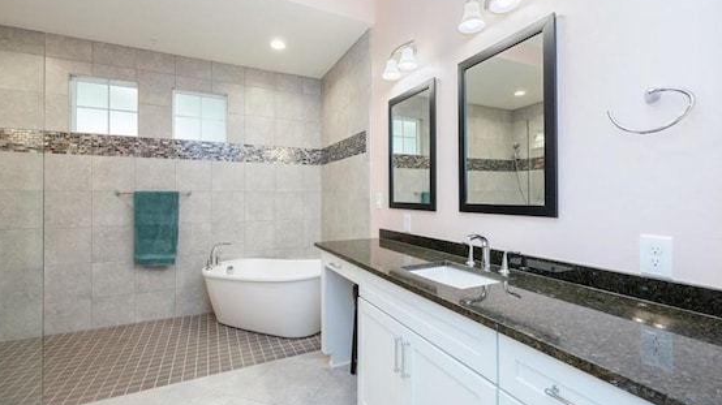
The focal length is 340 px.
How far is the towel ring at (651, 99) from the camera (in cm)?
101.9
